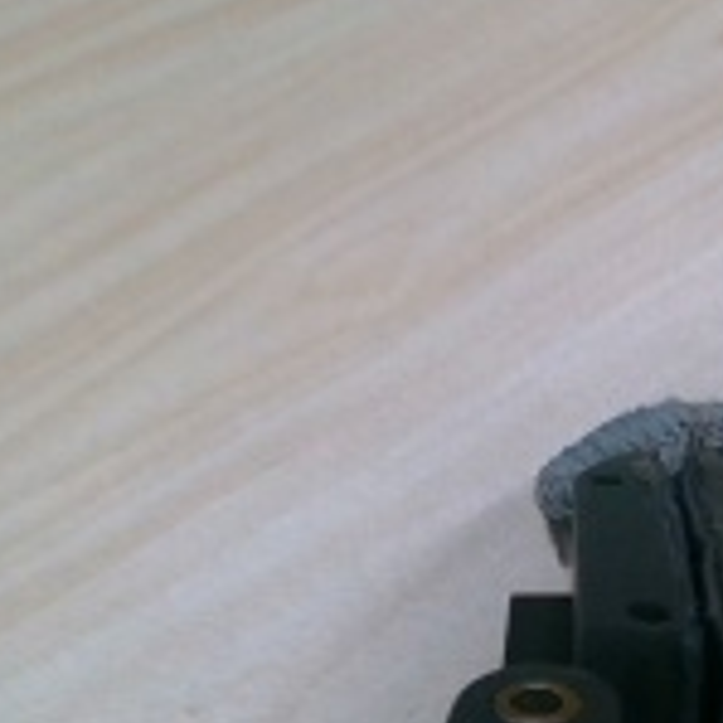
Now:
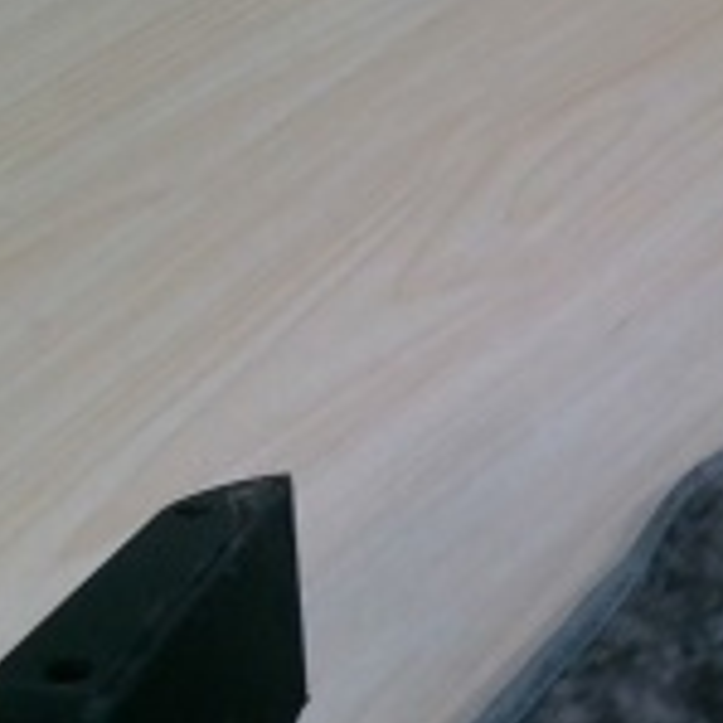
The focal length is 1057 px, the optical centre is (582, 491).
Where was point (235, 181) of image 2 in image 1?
out of view
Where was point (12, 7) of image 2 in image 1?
out of view
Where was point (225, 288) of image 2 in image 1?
out of view
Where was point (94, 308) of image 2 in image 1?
out of view
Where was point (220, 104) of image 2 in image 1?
out of view
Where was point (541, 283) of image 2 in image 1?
out of view
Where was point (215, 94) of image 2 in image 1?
out of view
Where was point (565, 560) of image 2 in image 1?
out of view
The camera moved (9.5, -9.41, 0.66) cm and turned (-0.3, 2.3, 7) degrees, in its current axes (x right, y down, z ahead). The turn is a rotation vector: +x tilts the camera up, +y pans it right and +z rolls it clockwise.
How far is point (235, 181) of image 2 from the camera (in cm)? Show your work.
In image 1: out of view, so can't triangulate
Depth ~ 20.9 cm
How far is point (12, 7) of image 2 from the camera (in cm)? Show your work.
In image 1: out of view, so can't triangulate
Depth ~ 23.2 cm
